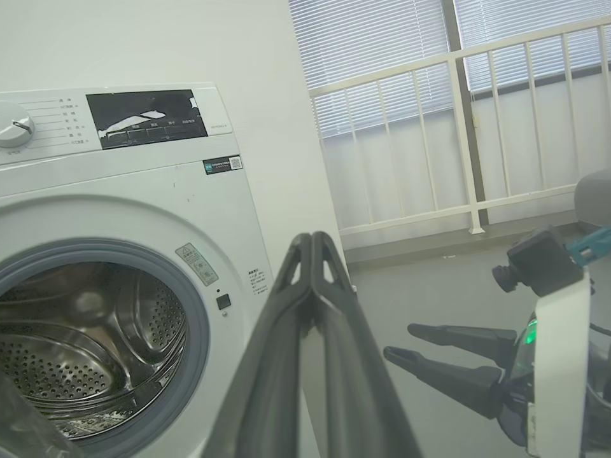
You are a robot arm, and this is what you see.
If I'm looking through this camera, how far away is pixel 436,224?
roughly 1.77 meters
I need to know: is pixel 573,161 nearer the camera than pixel 162,290 is?
no
Next, the distance between pixel 573,161 and pixel 509,188.
roughly 0.33 meters
Of pixel 493,318 and pixel 365,295, which has the smaller depth?
pixel 493,318
Distance of pixel 509,188 from the lens?
roughly 1.57 meters
